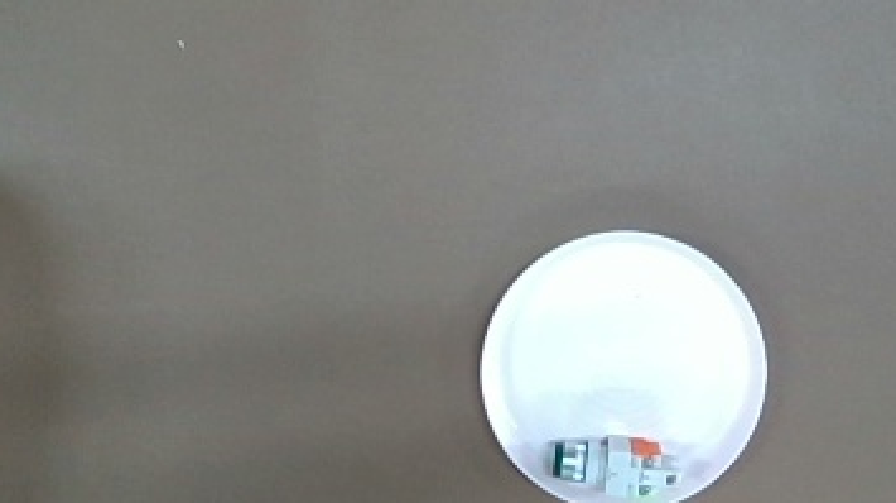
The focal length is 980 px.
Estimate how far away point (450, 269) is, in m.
0.642
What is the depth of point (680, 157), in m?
0.633
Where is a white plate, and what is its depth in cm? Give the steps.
Location: (622, 334)
Opposite edges: (488, 338), (760, 406)
Size in pixels = √((760 − 488)² + (406 − 338)²) = 280 px
Real size ≈ 18.3 cm
Distance from the camera = focal length × real size / size in pixels = 980 × 18.3 / 280 = 64.0 cm
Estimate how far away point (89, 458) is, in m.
0.658
